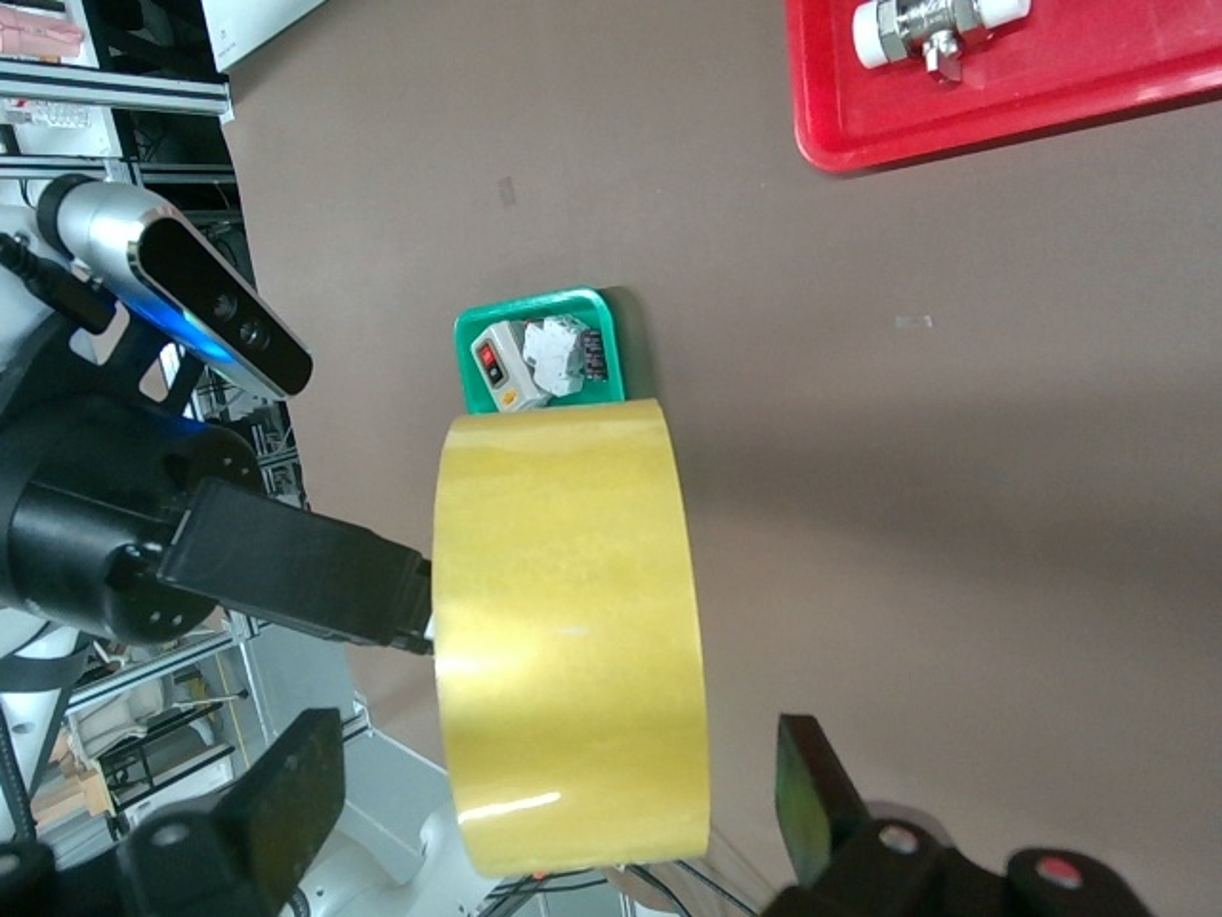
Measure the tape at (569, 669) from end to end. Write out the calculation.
Actual span ≈ 9.5 cm
Opposite edges: (545, 411), (588, 863)
Span in pixels = sqrt((588 - 545)^2 + (863 - 411)^2) = 454 px
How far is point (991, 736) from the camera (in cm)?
61.6
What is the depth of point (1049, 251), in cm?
50.0
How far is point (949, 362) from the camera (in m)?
0.563
